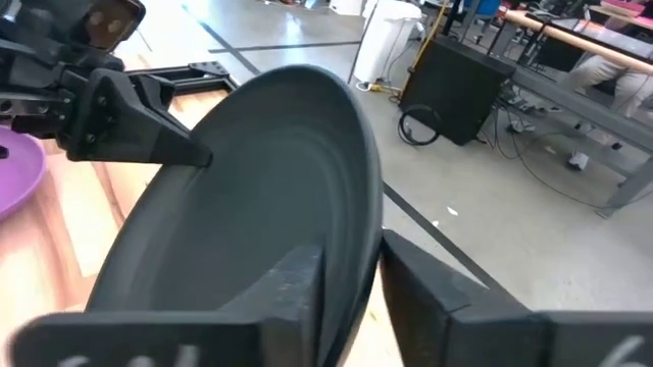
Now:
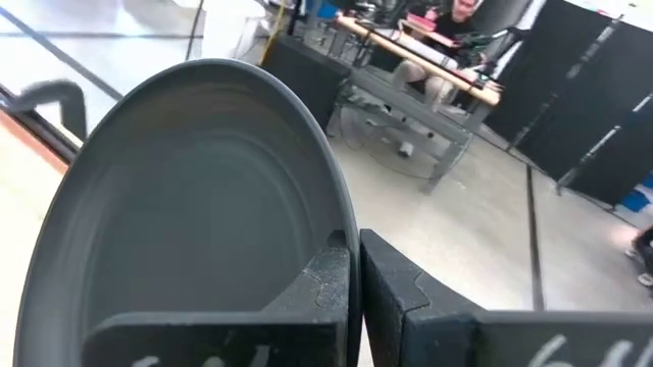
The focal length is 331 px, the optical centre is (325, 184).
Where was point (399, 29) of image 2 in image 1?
[585, 18]
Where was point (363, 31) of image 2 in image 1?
[537, 24]
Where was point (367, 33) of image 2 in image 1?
[542, 26]
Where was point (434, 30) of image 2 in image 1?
[640, 14]
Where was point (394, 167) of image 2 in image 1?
[555, 182]
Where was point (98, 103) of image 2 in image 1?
hidden
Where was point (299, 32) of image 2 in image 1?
[454, 31]
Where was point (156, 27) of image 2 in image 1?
[316, 36]
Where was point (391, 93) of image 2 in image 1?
[565, 94]
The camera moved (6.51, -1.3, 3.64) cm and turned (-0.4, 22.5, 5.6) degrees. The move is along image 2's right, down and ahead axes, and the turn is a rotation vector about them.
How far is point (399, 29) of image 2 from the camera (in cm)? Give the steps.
Match in image 1: (585, 18)
Lens distortion: small
With the camera's turn undone = (585, 18) rotated by (0.4, -22.5, -5.6) degrees = (405, 30)
Shift in x = 405 - 399 = 6 px, too small to triangulate
Depth ≈ 253.9 cm
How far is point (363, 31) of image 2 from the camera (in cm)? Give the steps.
Match in image 1: (537, 24)
Lens distortion: small
With the camera's turn undone = (537, 24) rotated by (0.4, -22.5, -5.6) degrees = (371, 32)
Shift in x = 371 - 363 = 8 px, too small to triangulate
Depth ≈ 232.7 cm
